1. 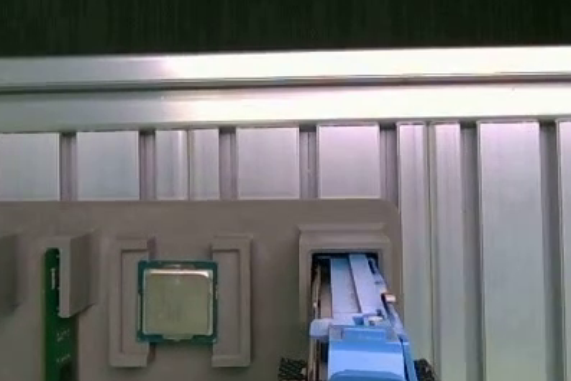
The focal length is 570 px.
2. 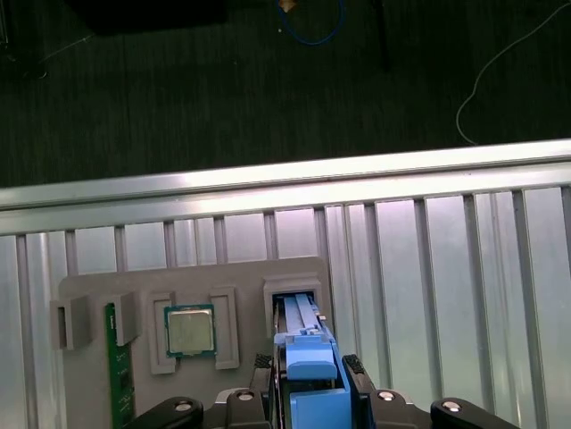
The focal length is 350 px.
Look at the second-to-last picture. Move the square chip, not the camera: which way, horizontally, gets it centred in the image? Right
